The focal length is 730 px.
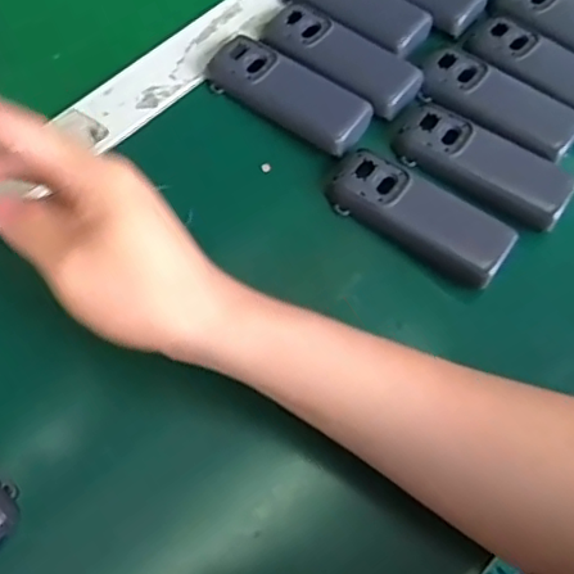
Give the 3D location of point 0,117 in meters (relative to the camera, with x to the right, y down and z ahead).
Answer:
(-0.129, -0.077, 0.316)

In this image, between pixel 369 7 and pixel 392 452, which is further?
pixel 369 7

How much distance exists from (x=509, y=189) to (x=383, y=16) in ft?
0.471

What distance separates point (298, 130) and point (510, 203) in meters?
0.131

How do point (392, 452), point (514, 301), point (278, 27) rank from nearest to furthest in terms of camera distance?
point (392, 452), point (514, 301), point (278, 27)

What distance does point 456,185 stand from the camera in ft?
1.439

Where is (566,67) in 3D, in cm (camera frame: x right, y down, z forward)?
(17.9, -14.1, 46.7)

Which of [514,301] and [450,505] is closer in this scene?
[450,505]

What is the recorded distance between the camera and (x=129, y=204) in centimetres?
31.3

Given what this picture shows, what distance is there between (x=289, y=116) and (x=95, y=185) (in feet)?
0.530

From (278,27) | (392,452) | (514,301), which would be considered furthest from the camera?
(278,27)

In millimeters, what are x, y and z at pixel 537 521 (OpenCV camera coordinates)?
(105, 98, 327)

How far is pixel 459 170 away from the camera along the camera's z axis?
43.5 centimetres

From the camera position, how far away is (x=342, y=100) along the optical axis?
1.438ft

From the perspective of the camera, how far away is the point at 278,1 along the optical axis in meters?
0.483

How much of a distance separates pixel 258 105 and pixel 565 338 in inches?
8.85

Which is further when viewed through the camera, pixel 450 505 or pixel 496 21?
pixel 496 21

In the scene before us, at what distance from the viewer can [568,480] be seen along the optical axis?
317 mm

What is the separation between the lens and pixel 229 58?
1.463ft

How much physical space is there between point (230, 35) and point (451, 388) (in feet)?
0.899

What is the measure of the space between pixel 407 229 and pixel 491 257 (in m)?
0.047

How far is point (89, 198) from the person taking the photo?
12.44 inches

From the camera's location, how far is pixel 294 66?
445mm
